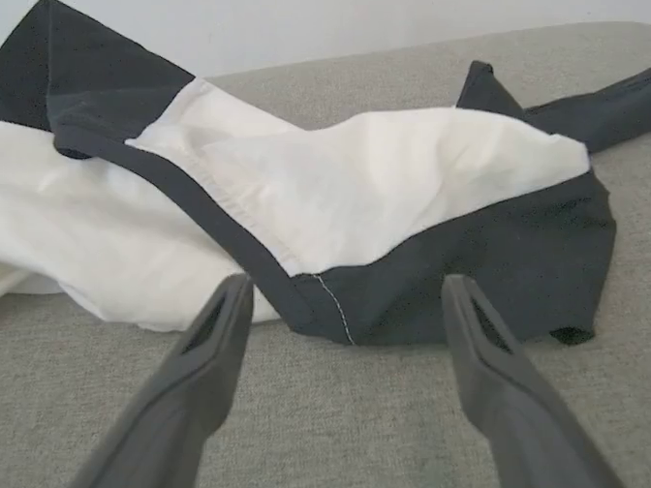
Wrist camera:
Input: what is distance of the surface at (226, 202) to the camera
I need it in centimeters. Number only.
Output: 20.2
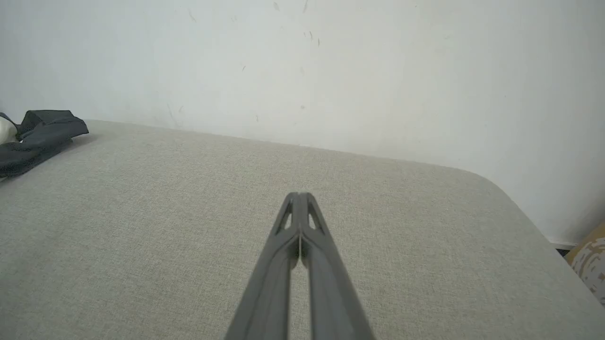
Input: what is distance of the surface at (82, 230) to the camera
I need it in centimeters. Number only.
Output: 26.4
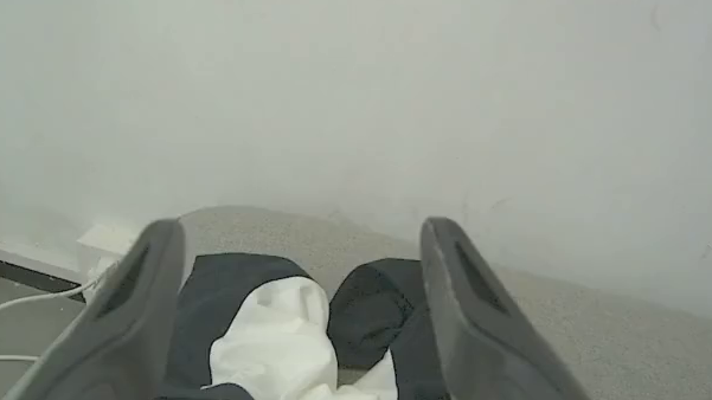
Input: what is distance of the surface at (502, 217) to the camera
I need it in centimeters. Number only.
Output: 69.2
